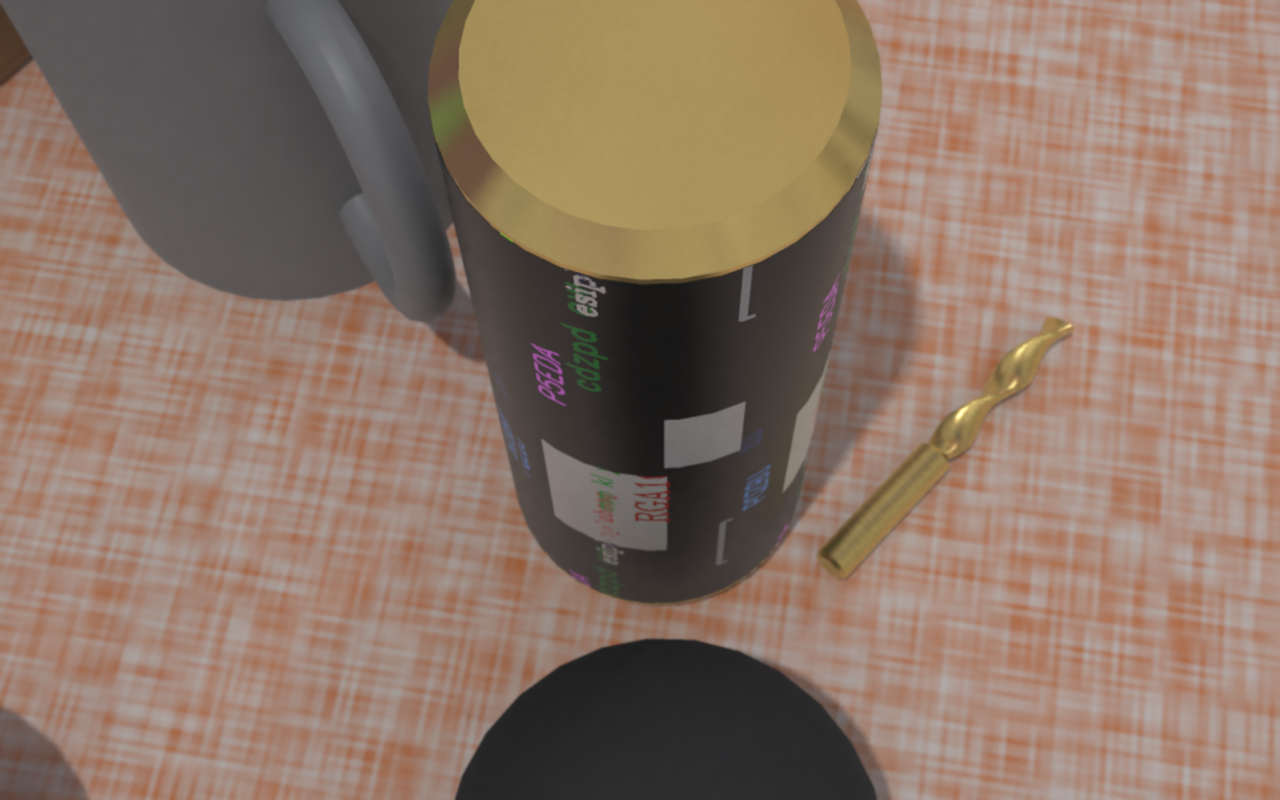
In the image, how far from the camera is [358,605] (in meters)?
0.307

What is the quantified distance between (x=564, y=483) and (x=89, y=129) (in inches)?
4.25

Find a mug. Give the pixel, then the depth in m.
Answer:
(262,138), 0.279 m

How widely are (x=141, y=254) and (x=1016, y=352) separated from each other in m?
0.173

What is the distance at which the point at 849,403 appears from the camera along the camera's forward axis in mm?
321

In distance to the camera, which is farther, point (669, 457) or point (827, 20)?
point (669, 457)

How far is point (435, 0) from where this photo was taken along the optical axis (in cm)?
28.3

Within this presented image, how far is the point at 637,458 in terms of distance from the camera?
0.236m

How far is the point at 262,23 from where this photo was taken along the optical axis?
25.3cm

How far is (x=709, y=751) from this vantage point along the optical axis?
0.231 meters

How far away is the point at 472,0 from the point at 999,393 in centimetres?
15.3

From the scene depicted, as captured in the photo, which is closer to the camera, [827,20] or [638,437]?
[827,20]

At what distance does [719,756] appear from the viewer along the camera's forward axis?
0.756ft

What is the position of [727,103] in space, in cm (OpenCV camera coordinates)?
(1.0, -3.3, 19.0)

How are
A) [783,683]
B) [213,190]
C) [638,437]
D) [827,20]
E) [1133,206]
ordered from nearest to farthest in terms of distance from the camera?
[827,20]
[638,437]
[783,683]
[213,190]
[1133,206]

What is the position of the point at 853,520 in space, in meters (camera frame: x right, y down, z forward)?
(0.039, 0.022, 0.305)

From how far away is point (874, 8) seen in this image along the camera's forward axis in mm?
357
